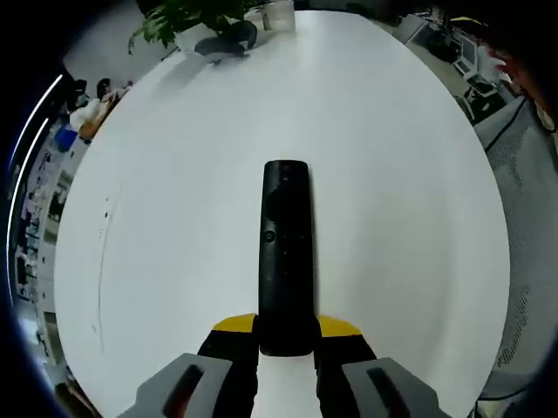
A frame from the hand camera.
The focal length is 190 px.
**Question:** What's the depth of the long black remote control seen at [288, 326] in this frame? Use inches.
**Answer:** 4 in

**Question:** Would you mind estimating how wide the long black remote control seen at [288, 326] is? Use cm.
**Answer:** 4 cm

